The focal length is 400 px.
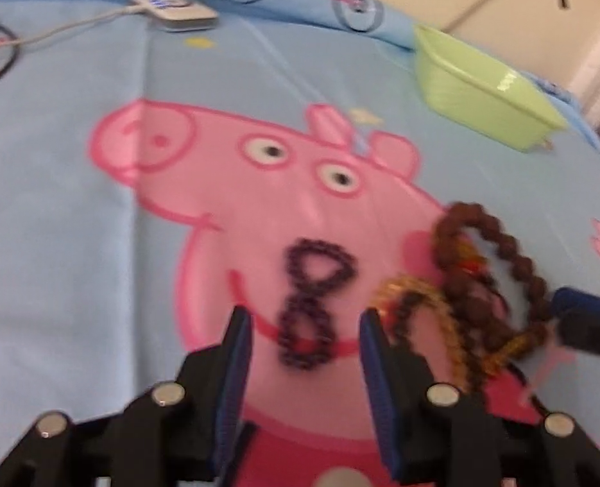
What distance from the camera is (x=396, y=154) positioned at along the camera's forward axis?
0.902ft

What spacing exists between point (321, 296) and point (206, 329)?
54mm

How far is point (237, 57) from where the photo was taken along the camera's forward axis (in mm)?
301

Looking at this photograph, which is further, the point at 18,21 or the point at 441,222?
the point at 18,21

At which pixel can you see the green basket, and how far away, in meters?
(485, 99), 0.327 meters

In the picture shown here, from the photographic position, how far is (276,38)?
1.163 ft

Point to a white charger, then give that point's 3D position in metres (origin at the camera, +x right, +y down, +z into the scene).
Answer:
(171, 9), at (-0.123, -0.220, 0.314)

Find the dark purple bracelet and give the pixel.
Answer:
(315,301)

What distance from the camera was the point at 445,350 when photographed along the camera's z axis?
0.174 meters

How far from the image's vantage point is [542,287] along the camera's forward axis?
21.3cm

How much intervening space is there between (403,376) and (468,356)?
109 mm

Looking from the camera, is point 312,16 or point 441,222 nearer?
point 441,222

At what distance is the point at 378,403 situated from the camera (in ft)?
0.286

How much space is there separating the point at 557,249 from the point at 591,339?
0.149 m

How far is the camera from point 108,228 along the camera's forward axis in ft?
0.524

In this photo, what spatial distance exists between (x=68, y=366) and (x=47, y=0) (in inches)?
14.88

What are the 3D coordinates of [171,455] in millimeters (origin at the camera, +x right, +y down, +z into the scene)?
(-24, 40, 65)

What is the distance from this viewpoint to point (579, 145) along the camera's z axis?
50.3 cm

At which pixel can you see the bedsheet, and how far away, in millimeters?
(55, 156), 174 millimeters

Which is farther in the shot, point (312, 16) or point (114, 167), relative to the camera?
point (312, 16)

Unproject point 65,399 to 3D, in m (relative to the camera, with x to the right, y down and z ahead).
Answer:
(-0.080, 0.054, 0.110)
